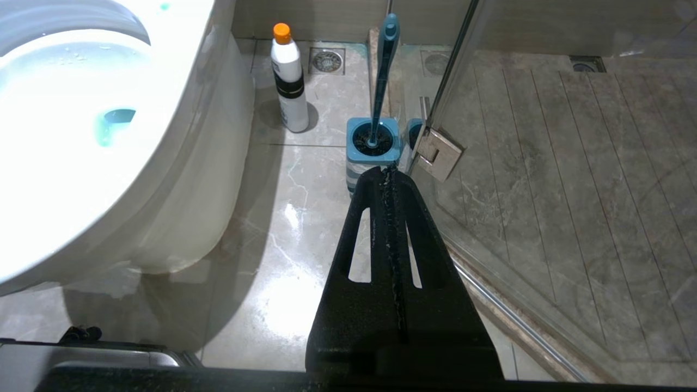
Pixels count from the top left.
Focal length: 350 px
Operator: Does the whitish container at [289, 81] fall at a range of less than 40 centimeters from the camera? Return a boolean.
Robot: false
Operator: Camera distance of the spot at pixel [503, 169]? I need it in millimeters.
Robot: Estimated at 433 millimeters.
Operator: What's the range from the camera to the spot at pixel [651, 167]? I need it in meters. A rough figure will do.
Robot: Maybe 0.34 meters.
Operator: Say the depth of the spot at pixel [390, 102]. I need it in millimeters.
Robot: 838 millimeters from the camera.
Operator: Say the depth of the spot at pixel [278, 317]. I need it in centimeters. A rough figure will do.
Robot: It's roughly 66 centimeters from the lens.
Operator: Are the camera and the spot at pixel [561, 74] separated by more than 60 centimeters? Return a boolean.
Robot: false
